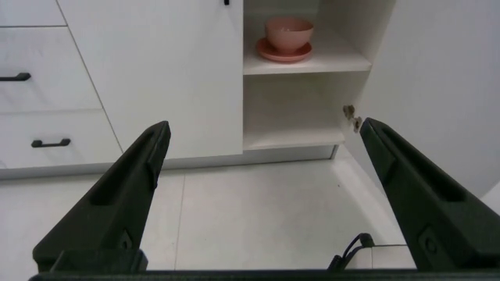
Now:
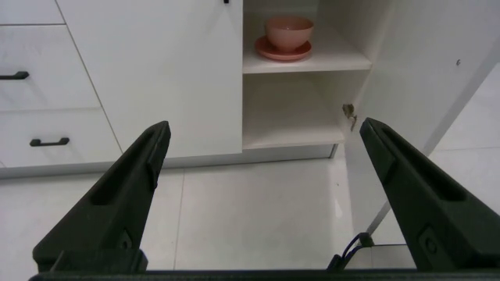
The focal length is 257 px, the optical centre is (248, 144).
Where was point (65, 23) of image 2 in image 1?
[66, 24]
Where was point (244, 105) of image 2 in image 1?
[245, 106]
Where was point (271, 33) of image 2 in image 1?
[271, 35]
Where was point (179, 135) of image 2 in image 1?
[179, 136]
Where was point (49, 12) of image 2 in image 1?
[50, 14]
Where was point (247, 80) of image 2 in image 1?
[248, 81]
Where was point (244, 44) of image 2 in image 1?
[245, 45]
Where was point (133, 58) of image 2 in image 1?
[134, 59]
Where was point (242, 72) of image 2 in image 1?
[243, 74]
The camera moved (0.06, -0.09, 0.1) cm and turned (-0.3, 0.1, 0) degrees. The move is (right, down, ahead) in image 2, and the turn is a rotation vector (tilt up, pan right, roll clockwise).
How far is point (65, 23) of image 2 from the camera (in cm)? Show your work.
In image 1: (66, 24)
Lens distortion: small
Corrected for the turn = (66, 24) rotated by (0.3, -0.1, 0) degrees = (65, 22)
Shift in y = 22 − 23 = -1 px, too small to triangulate
Depth ≈ 56.1 cm
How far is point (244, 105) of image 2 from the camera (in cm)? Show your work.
In image 1: (245, 106)
Lens distortion: small
Corrected for the turn = (245, 106) rotated by (0.3, -0.1, 0) degrees = (245, 105)
Shift in x = 245 − 244 = 1 px, too small to triangulate
Depth ≈ 102.7 cm
